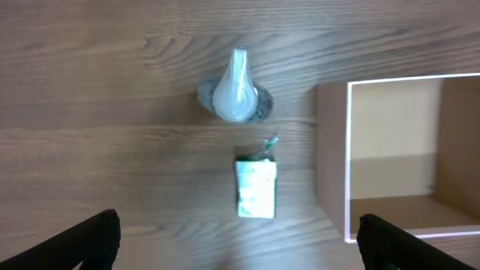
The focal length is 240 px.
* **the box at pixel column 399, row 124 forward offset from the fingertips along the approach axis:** 26.5 centimeters.
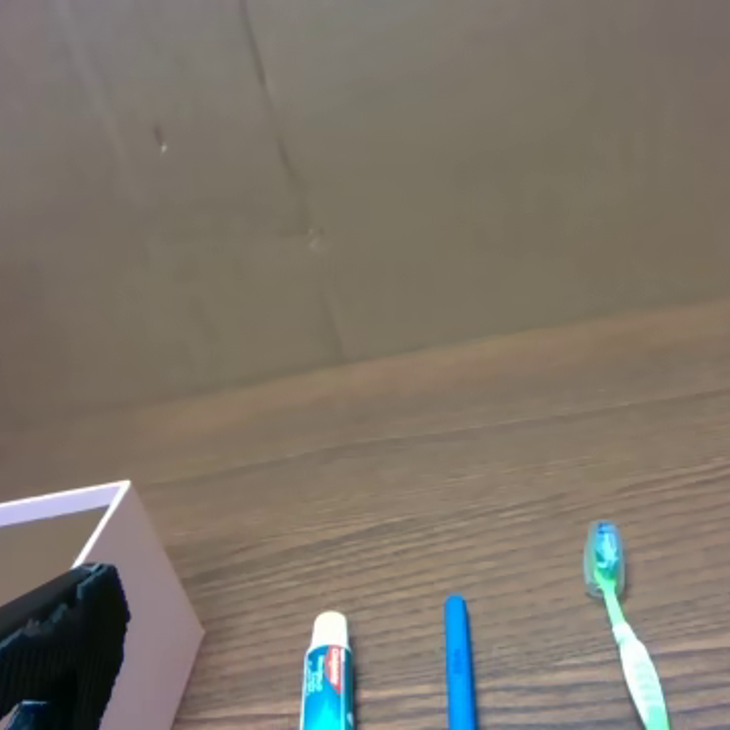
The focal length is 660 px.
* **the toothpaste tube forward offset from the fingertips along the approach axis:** 14.2 centimeters.
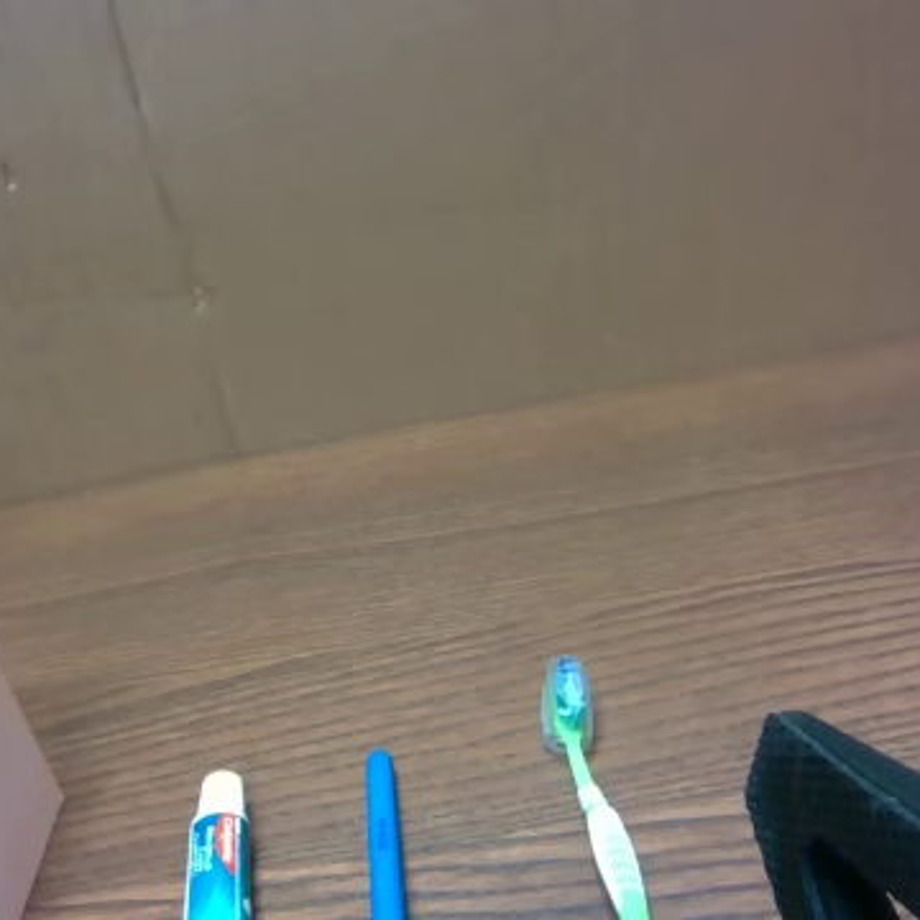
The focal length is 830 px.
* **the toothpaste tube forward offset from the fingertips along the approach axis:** 14.2 centimeters.
